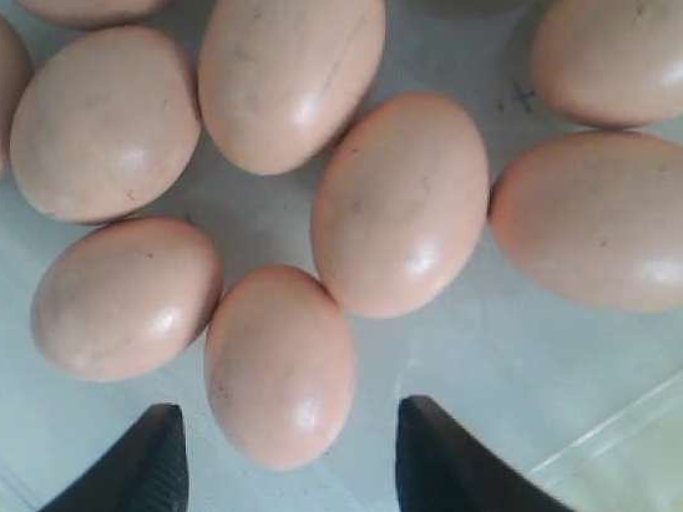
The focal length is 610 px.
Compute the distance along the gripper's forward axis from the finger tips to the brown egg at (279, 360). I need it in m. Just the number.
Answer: 0.041
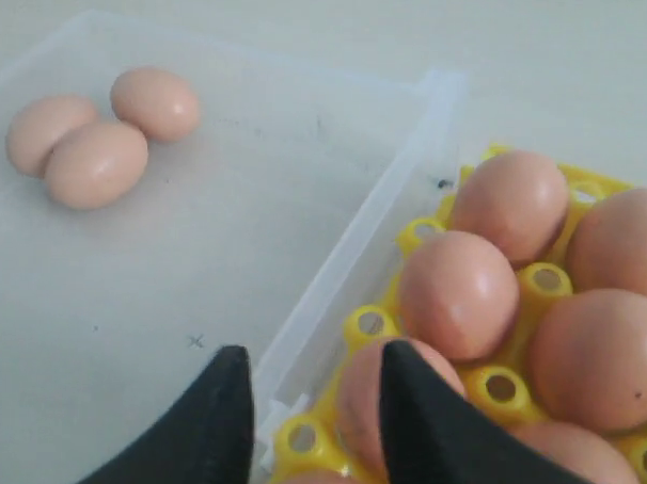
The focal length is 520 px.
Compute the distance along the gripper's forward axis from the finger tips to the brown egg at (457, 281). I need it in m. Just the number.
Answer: 0.057
